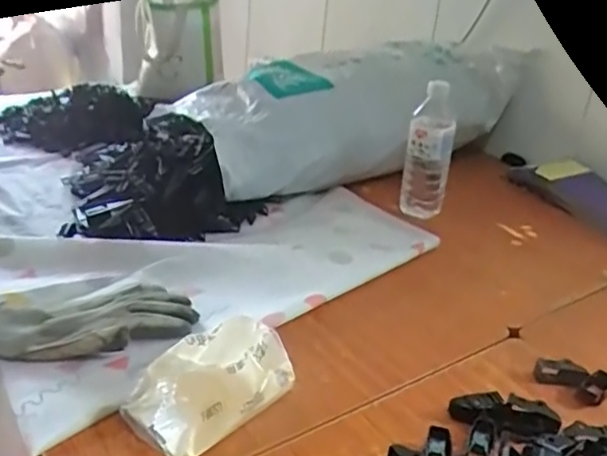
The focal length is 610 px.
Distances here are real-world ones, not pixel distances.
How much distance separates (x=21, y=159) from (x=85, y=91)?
229 mm

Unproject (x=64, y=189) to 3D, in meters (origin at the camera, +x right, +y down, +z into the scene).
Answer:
(-0.383, -0.062, 0.983)

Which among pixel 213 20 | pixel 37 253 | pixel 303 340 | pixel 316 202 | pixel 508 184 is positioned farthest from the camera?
pixel 213 20

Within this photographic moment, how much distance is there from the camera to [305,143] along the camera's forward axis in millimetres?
1000

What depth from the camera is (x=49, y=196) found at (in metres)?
0.925

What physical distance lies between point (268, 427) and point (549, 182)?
72.6cm

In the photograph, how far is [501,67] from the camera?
3.774 feet

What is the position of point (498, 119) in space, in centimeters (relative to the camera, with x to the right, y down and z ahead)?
(37.5, -21.0, 118.4)

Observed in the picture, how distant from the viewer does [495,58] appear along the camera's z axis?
1159 millimetres

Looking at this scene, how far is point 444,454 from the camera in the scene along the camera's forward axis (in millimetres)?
530

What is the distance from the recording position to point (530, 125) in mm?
1181

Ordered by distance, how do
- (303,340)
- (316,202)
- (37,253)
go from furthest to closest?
(316,202), (37,253), (303,340)

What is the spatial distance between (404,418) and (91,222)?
518mm

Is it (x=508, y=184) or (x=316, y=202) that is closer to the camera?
(x=316, y=202)

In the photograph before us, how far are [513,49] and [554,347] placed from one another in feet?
2.171

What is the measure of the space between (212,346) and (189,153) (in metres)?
0.436

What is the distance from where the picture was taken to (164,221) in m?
0.867

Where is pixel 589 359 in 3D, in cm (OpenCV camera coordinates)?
(31.9, 14.6, 68.6)

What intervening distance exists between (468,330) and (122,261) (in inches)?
17.18

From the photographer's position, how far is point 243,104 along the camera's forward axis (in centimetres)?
96.0

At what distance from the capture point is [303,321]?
697 mm

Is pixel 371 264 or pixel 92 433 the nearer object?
pixel 92 433

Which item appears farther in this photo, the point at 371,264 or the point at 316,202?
the point at 316,202
